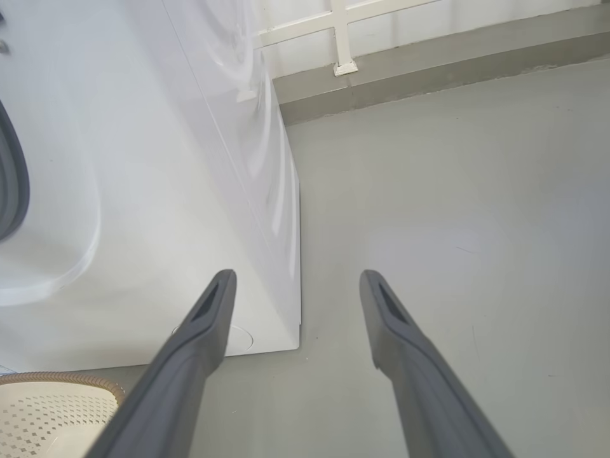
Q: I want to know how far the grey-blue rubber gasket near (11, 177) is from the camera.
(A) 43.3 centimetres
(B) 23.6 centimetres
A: B
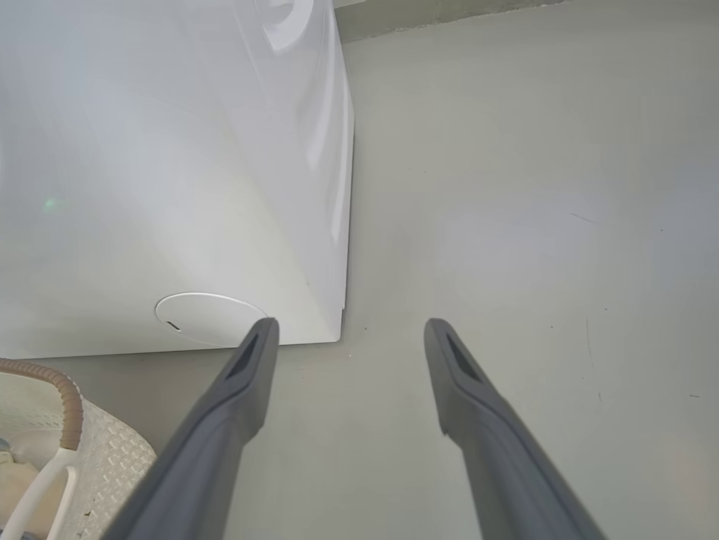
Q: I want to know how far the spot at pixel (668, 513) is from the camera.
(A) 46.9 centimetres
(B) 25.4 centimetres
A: B
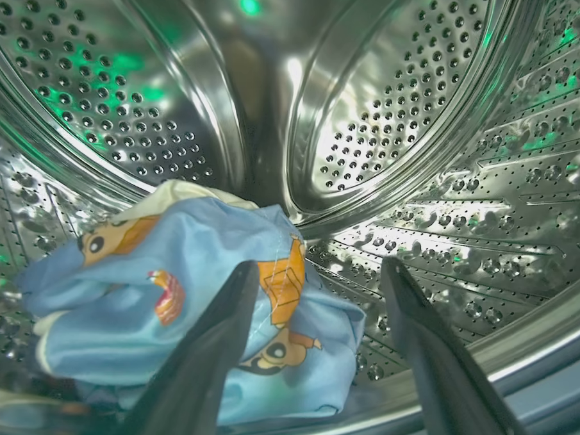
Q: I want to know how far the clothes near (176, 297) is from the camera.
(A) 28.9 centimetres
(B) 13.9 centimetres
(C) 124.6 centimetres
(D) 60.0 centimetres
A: B
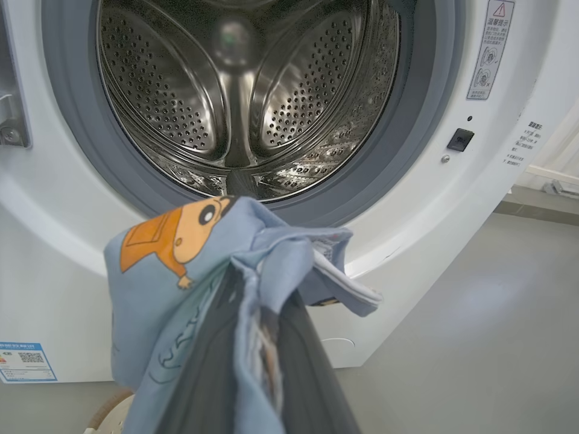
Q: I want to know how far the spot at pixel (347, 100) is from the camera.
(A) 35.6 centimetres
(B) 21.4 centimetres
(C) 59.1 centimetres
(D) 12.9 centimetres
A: C
